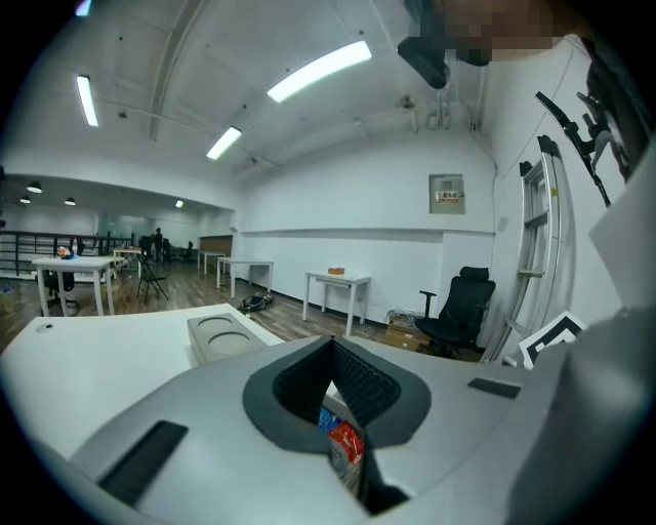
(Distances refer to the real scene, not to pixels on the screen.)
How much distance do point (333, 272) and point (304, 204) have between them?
1529mm

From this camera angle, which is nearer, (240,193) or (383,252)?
(383,252)

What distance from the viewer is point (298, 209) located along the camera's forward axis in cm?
295.7

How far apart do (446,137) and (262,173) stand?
13.505ft

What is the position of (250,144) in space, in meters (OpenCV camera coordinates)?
(-1.742, -2.531, 2.701)

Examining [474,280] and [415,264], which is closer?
[474,280]

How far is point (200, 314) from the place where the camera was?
445 mm

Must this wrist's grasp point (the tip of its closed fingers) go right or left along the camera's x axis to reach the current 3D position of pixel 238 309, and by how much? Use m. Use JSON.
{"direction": "left", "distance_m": 1.467}

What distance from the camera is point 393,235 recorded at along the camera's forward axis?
7.020 feet

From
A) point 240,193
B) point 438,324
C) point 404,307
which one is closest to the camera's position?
point 438,324

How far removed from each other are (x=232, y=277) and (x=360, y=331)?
2536 millimetres

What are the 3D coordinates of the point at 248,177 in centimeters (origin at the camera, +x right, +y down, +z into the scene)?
(-245.8, -246.7, 403.1)

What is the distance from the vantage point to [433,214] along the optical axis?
1775mm

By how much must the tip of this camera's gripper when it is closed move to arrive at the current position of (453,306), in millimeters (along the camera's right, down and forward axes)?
(1371, 465, 1330)

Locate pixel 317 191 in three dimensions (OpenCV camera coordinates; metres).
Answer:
(-0.247, -1.277, 2.735)

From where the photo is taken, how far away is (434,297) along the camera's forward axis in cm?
182.5

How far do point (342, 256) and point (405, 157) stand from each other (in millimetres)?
1835

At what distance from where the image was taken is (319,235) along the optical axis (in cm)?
279.7

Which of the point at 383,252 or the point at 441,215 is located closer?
the point at 441,215

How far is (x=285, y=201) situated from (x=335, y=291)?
217.0cm

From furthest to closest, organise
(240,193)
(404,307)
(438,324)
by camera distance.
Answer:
(240,193) > (404,307) > (438,324)

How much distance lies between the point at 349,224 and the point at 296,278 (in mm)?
1510

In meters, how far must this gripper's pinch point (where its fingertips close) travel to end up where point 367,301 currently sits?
2.364

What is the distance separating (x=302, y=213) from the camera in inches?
114.41

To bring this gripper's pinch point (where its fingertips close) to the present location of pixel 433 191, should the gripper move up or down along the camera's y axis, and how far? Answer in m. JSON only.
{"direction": "up", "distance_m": 0.977}

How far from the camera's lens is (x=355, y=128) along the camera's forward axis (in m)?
2.116

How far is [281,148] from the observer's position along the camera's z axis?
8.917 feet
